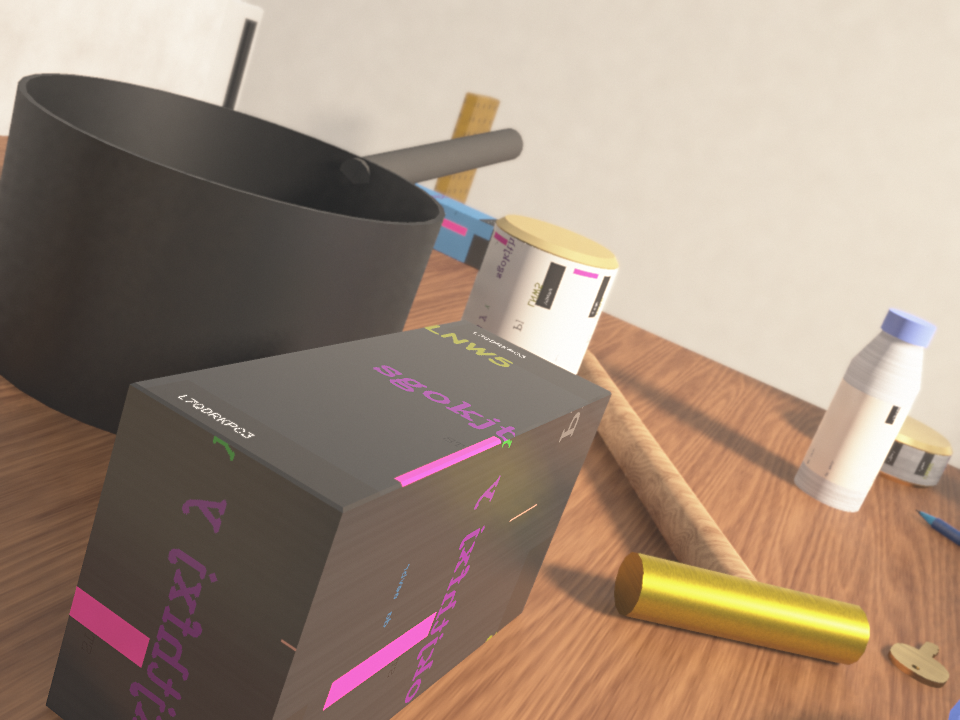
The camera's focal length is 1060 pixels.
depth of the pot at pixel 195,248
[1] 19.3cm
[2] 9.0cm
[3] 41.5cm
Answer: [3] 41.5cm
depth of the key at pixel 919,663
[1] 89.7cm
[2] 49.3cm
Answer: [2] 49.3cm
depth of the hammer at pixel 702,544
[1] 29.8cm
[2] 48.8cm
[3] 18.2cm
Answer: [2] 48.8cm
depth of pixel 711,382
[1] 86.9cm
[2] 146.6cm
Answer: [1] 86.9cm
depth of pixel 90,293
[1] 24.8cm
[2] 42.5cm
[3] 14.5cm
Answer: [2] 42.5cm
